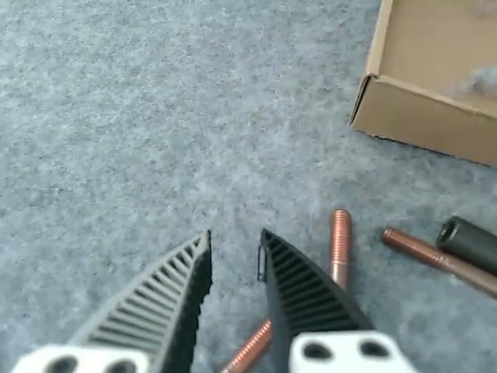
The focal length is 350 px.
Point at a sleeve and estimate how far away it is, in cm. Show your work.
Pixel: (470, 242)
Opposite edges: (464, 260), (481, 228)
Apparent size = √((481 - 464)² + (260 - 228)²) = 36 px
Physical size ≈ 1.6 cm
Distance from the camera = focal length × physical size / apparent size = 350 × 1.6 / 36 = 15.6 cm
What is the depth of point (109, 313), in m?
0.087
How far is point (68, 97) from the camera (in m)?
0.215
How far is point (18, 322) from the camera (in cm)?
16.6
